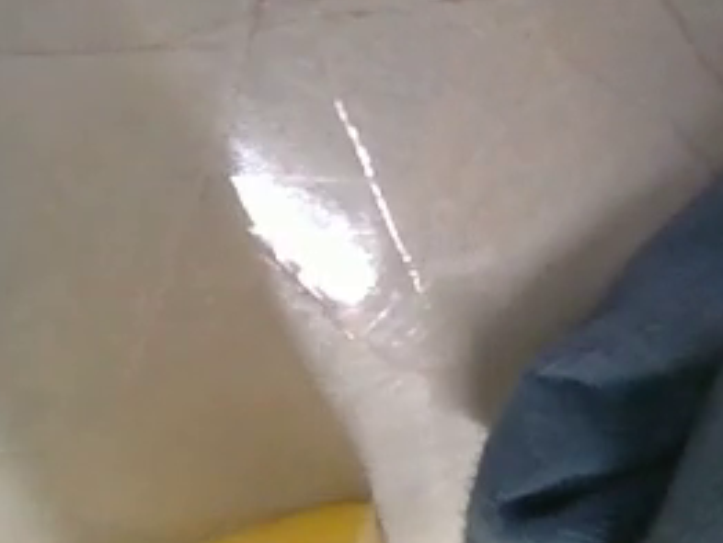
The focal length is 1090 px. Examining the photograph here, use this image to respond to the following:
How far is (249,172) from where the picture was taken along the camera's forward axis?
0.223 ft

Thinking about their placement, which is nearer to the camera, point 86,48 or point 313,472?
point 86,48

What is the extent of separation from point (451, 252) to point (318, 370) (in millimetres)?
14

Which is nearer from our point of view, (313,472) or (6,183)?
(6,183)

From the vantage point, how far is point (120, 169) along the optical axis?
0.066 m

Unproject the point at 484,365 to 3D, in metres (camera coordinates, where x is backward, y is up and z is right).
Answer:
(-0.084, -0.007, 0.010)

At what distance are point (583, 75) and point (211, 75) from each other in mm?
23

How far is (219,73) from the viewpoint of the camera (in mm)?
63

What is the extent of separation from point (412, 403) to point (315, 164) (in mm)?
25

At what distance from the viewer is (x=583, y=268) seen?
3.08 inches

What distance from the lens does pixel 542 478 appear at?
83 mm

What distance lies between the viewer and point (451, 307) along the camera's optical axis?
79mm

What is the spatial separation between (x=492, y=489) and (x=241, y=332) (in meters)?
0.023

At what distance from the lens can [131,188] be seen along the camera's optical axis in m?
0.068

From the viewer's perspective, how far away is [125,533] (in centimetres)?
9.0

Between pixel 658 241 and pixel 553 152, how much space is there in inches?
0.45

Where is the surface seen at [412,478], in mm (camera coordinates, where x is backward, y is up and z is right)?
(-92, -17, 4)

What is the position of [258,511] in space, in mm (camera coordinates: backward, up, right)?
(-91, -19, -8)

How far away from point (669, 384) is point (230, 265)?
0.033 metres

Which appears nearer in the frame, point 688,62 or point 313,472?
point 688,62

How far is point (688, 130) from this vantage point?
7.1 centimetres
